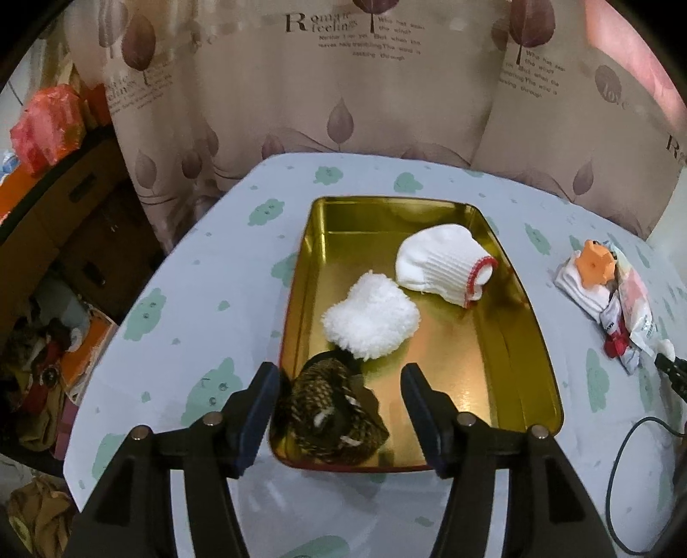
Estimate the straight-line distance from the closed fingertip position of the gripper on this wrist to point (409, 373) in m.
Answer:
0.039

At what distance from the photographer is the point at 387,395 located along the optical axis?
176 millimetres

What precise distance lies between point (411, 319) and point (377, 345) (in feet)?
0.093

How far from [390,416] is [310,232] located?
0.549 feet

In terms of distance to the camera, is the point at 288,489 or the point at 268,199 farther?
the point at 268,199

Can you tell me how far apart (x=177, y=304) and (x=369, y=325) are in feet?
0.633

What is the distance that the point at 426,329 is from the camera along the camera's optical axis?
0.208 m

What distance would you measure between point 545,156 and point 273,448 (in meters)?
0.569

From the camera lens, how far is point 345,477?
13.9cm

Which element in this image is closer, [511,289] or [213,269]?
[511,289]

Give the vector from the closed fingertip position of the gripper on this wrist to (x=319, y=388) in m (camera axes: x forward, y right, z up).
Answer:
(0.025, -0.012, -0.023)

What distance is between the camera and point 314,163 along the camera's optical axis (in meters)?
0.419

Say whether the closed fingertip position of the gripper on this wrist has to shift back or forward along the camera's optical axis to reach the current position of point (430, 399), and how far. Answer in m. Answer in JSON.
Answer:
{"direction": "back", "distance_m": 0.044}

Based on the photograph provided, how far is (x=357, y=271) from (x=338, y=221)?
63 millimetres

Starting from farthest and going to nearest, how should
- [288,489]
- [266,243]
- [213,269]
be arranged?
[266,243] → [213,269] → [288,489]

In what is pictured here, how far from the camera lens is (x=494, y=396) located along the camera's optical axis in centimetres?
16.7

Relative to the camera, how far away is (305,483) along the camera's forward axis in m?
0.137

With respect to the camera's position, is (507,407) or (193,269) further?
(193,269)

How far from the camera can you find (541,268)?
25.1 cm

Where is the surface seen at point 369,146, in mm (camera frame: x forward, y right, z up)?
(429, 56, 275)

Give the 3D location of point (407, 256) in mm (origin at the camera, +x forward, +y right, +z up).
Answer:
(227, 61, 35)

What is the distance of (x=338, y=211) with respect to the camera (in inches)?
10.31

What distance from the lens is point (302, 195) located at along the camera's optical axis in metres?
0.351

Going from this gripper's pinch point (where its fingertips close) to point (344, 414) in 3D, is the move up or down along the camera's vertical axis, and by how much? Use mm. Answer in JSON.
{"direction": "down", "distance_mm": 35}

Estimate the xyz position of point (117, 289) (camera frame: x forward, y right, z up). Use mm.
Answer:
(576, -651, 18)

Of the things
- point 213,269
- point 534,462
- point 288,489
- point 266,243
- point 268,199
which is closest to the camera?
point 534,462

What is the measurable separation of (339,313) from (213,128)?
18.31 inches
